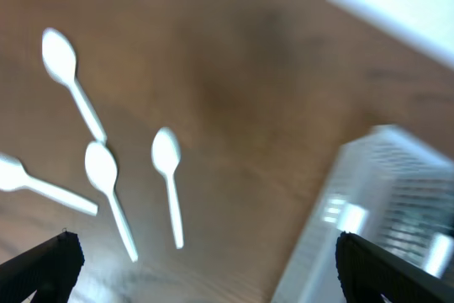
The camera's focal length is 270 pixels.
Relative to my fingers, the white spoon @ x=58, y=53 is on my left.
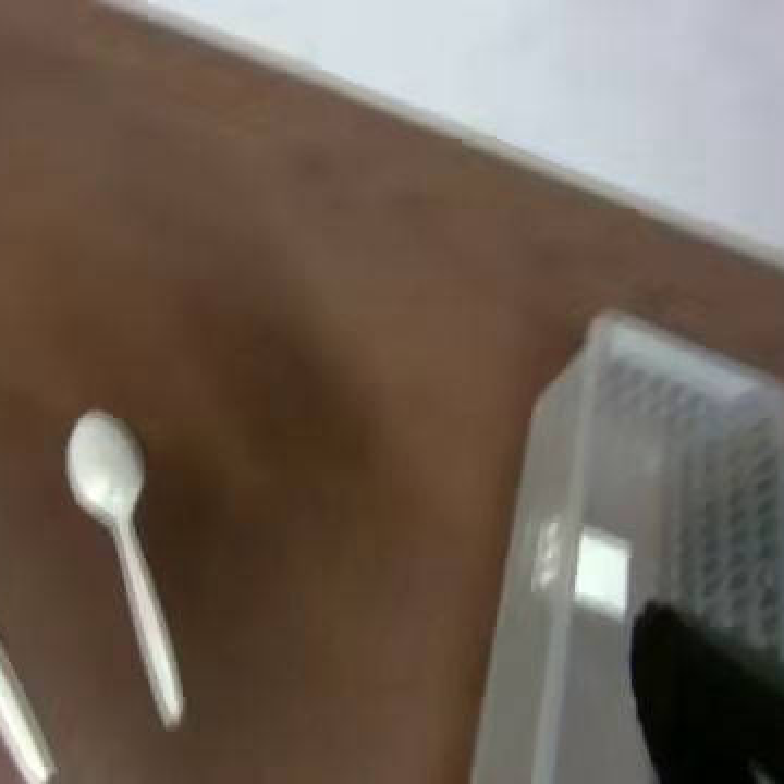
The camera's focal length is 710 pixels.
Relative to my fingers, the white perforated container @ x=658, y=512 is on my right.
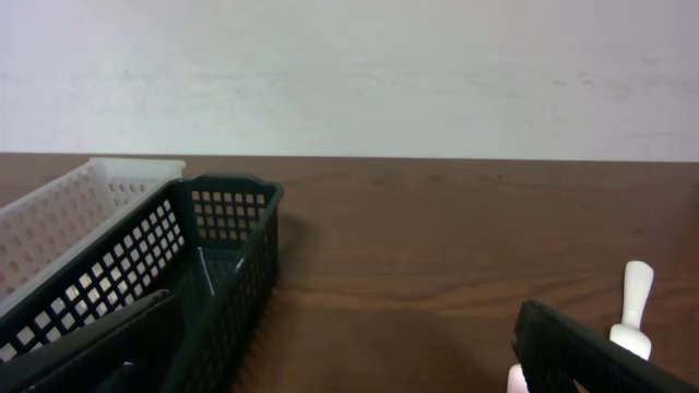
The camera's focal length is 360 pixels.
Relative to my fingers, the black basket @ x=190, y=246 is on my left.
